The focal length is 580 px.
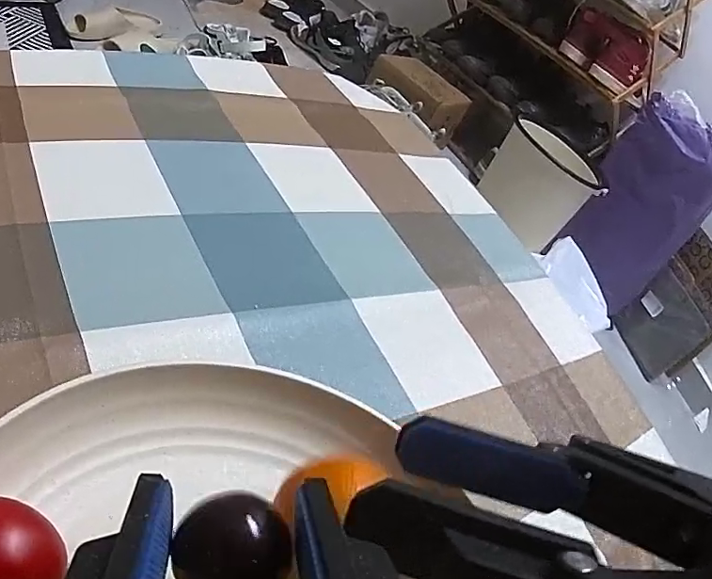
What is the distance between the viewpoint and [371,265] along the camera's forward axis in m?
0.309

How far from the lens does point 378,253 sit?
31.8 centimetres

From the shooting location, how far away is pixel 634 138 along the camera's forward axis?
1.190 m

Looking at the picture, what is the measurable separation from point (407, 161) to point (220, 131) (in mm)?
147

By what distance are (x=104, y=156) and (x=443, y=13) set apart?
189.2 cm

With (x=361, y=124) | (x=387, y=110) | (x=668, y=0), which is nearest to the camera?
(x=361, y=124)

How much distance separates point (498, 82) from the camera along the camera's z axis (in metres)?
1.451

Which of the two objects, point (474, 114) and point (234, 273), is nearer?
point (234, 273)

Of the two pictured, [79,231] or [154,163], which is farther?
[154,163]

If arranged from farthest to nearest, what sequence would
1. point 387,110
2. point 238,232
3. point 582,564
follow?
point 387,110 → point 238,232 → point 582,564

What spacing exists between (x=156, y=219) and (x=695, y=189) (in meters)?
1.219

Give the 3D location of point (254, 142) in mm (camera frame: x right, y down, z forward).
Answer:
(-60, -91, 345)

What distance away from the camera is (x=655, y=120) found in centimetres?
113.8

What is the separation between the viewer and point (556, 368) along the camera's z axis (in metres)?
0.329

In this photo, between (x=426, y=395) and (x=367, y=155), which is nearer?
(x=426, y=395)

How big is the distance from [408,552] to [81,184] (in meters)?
0.225

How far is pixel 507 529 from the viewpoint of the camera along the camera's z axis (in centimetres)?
10.9

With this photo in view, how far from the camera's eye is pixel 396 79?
1433 millimetres

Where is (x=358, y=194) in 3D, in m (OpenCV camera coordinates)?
(0.003, -0.059, 0.355)

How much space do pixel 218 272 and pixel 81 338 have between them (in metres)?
0.074

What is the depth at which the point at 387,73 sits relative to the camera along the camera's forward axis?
1437mm

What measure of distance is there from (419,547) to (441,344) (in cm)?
18.3

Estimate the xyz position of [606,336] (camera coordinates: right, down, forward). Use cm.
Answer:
(62.8, 10.2, 134.2)
